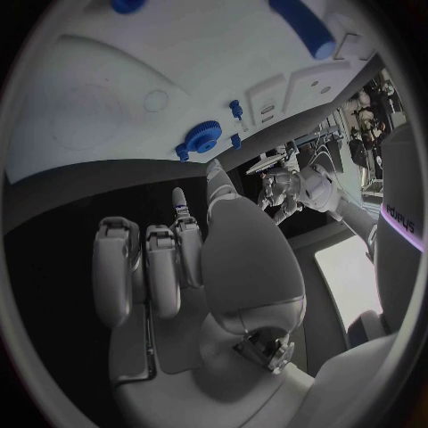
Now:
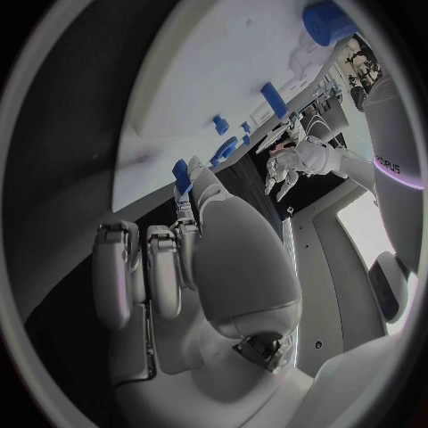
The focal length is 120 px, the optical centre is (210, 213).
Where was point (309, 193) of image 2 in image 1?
[290, 227]
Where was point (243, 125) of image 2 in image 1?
[234, 105]
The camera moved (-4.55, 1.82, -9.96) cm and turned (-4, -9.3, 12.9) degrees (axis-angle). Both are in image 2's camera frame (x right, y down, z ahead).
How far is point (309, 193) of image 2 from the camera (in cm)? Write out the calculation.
In image 1: (290, 227)
Lens distortion: too large to triangulate
Estimated depth ≈ 227.9 cm
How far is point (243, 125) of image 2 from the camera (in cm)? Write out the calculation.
In image 1: (234, 105)
Lens distortion: too large to triangulate
Estimated depth ≈ 21.7 cm
